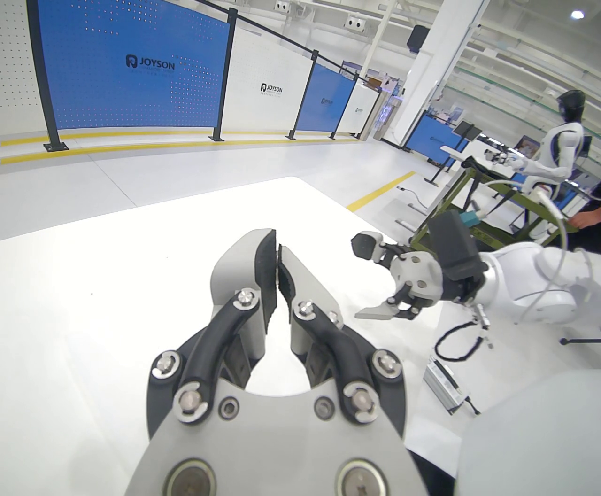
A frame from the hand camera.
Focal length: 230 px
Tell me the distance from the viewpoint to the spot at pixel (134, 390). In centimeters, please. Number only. 23.6
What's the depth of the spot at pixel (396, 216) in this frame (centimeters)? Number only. 248.4
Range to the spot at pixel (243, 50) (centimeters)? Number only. 214.9
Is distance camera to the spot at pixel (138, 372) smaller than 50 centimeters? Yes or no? Yes
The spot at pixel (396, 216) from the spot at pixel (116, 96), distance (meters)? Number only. 2.801
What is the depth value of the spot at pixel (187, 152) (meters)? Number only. 2.008
